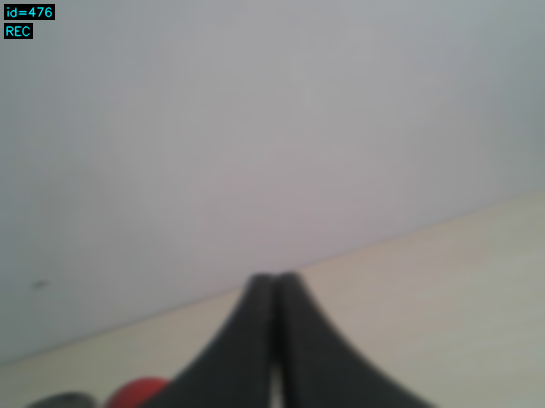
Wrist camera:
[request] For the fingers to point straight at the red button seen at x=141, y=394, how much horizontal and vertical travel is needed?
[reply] 12.5 centimetres left and 25.5 centimetres down
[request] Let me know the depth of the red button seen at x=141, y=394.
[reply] about 40.8 centimetres
